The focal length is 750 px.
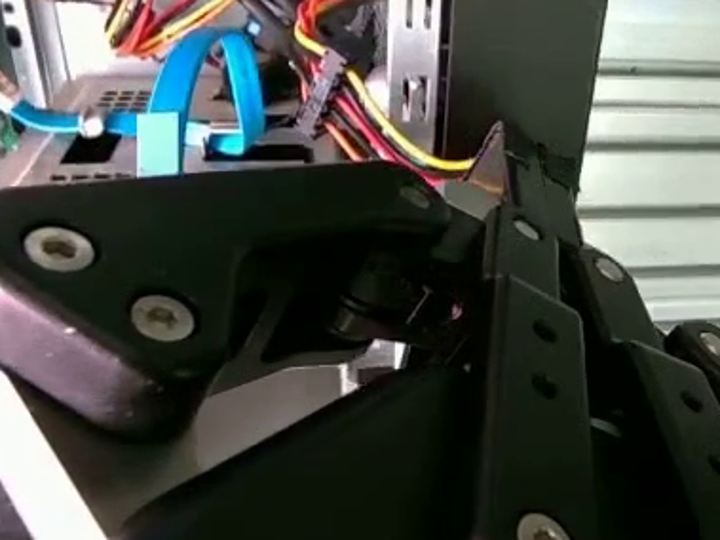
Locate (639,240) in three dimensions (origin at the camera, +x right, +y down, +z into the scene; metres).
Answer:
(0.156, -0.016, 0.405)

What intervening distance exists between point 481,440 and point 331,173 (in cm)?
5.2

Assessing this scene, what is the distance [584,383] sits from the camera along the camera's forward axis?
88 mm

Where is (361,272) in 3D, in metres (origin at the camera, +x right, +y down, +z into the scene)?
(0.001, 0.000, 0.114)

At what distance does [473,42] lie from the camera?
163mm

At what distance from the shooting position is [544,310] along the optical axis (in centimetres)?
9.8

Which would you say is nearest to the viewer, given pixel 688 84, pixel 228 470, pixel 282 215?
pixel 228 470

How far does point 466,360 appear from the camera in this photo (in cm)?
9.6

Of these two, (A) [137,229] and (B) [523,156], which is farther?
(B) [523,156]

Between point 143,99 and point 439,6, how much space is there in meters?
0.160

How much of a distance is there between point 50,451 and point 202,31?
0.125m

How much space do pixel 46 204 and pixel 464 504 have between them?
5.3cm

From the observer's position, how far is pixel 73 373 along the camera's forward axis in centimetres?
7.4

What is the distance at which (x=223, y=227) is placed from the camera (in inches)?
3.67

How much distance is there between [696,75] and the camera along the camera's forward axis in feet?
1.163

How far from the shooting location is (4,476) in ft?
0.259

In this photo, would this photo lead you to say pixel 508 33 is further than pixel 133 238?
Yes

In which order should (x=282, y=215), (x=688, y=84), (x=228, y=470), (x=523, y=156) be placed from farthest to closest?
(x=688, y=84) > (x=523, y=156) > (x=282, y=215) > (x=228, y=470)

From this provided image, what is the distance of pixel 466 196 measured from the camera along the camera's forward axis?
5.55 inches

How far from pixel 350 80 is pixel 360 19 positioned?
0.149ft

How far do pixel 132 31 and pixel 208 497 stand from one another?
226 mm

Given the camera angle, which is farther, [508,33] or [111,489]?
[508,33]

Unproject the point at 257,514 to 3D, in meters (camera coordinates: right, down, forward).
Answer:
(-0.008, 0.020, 0.065)
